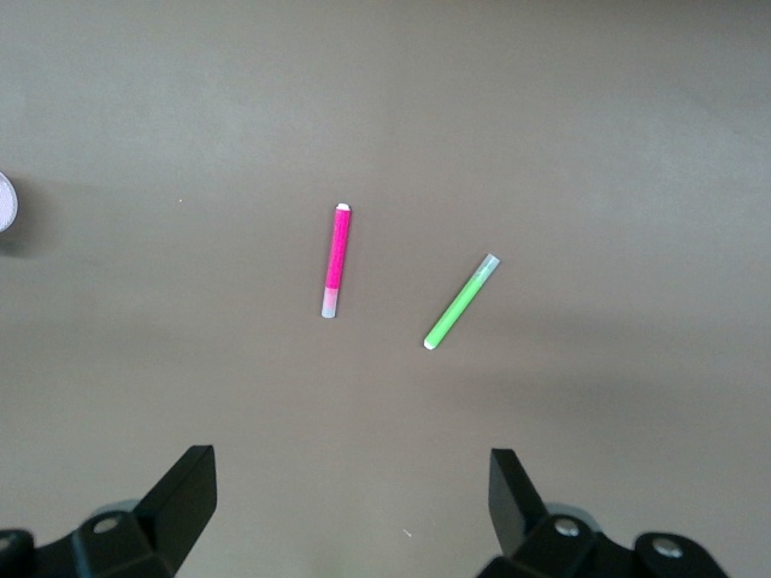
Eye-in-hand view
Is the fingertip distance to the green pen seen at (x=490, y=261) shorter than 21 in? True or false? true
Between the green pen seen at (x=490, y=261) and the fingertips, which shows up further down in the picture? the fingertips
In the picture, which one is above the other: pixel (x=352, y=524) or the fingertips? the fingertips
